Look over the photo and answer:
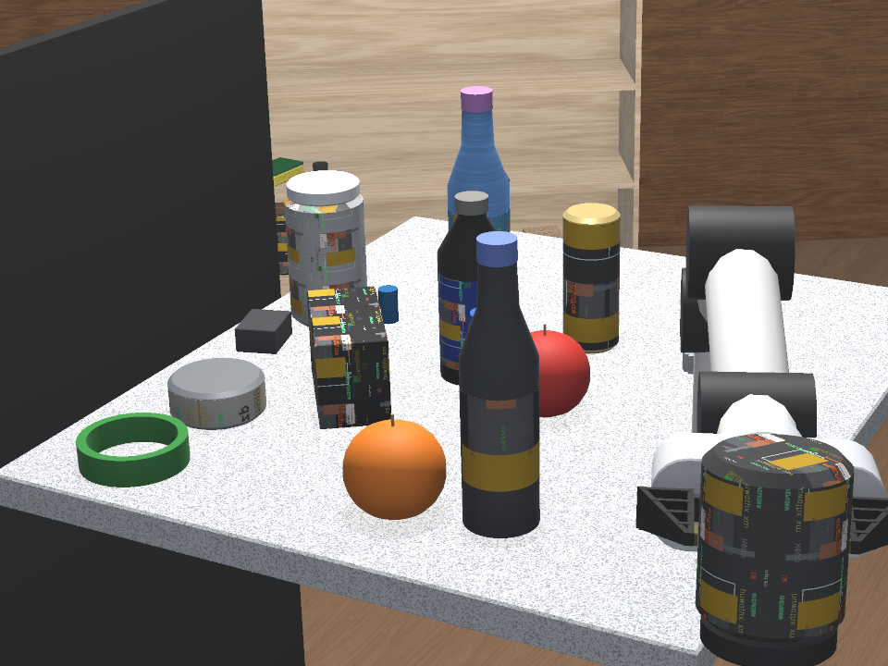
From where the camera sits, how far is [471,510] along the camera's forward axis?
53.56 inches

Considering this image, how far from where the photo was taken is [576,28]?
333.1 cm

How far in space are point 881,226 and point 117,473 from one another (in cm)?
344.0

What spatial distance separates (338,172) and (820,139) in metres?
2.934

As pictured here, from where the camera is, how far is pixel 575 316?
1.667 m

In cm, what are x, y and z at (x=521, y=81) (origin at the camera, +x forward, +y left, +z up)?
(321.0, -13.9, 45.1)

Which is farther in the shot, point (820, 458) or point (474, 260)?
point (474, 260)

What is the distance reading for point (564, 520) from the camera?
1.381 meters

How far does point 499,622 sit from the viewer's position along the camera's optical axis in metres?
1.278

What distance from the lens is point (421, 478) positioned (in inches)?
53.26

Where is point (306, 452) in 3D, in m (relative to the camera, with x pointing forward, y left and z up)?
(1.502, 0.115, -0.101)

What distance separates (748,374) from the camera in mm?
1130

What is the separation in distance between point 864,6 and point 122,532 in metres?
3.328

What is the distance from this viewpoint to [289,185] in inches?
67.66

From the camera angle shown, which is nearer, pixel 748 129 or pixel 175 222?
pixel 175 222

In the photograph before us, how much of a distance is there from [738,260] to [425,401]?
0.457 m

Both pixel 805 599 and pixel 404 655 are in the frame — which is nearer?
pixel 805 599
